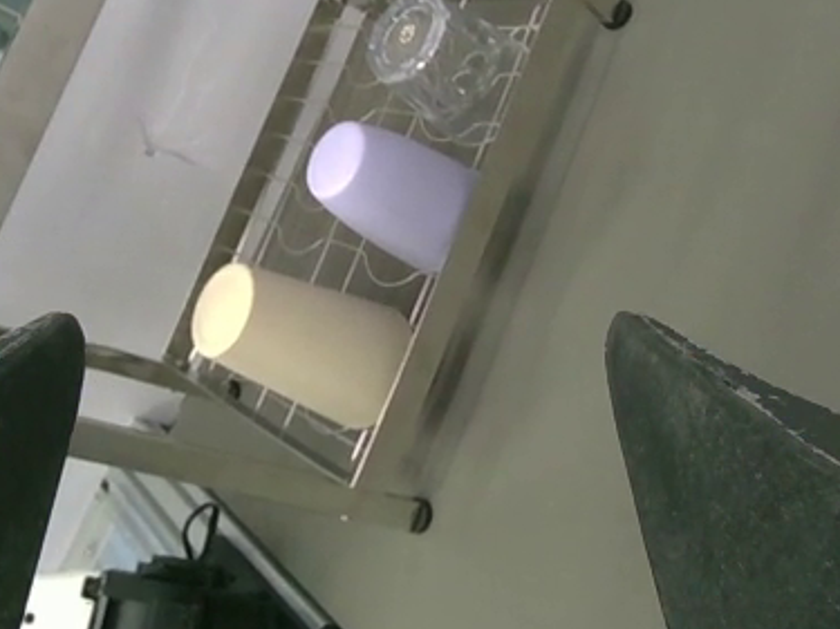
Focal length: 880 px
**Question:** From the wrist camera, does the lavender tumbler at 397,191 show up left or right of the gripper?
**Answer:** right

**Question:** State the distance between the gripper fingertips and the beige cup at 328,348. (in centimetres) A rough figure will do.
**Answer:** 39

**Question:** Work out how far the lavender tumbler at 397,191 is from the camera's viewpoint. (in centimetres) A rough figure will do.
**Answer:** 54

